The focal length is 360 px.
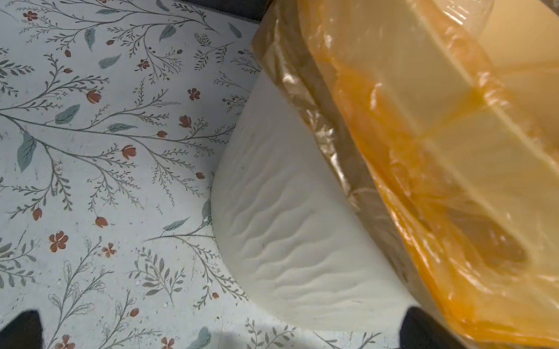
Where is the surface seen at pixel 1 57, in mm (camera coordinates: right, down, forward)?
(-302, -117, 337)

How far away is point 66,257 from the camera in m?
0.307

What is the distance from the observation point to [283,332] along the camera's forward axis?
1.220ft

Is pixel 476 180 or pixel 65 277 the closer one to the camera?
pixel 476 180

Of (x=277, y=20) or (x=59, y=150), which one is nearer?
(x=277, y=20)

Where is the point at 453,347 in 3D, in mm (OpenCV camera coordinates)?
(36, 33, 90)

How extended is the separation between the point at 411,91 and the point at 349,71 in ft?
0.071

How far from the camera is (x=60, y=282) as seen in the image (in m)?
0.299

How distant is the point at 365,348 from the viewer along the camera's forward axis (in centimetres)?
40.3

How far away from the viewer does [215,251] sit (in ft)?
1.213

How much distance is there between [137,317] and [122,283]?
3.0 centimetres

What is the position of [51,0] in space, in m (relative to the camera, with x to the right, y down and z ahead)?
(-0.282, -0.201, 0.387)

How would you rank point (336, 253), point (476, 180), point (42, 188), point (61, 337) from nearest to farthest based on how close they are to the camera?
point (476, 180) < point (336, 253) < point (61, 337) < point (42, 188)

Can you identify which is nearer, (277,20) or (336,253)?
(277,20)

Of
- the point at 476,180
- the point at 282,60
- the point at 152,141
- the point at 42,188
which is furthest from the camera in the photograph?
the point at 152,141

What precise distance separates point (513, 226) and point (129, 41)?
42.2cm

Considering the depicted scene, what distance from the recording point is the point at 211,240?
37.3 cm

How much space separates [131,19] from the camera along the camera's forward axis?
16.80 inches

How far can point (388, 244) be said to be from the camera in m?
0.162

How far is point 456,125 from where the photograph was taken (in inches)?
4.72

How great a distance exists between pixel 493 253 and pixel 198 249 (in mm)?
275

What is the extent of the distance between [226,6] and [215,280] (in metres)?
0.370

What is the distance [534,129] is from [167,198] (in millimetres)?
316
